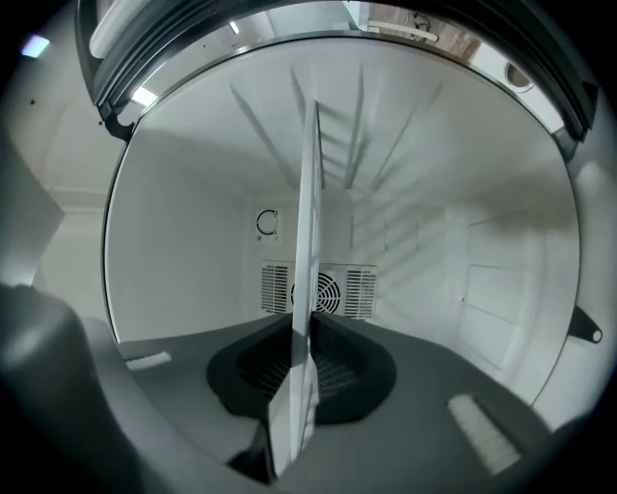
Input: Give the pixel coordinates of a fan grille.
Output: 332,288
Input: Looking at this photo, what's the depth of the spot at 271,126 in mm? Roughly is fine.
Output: 100 mm
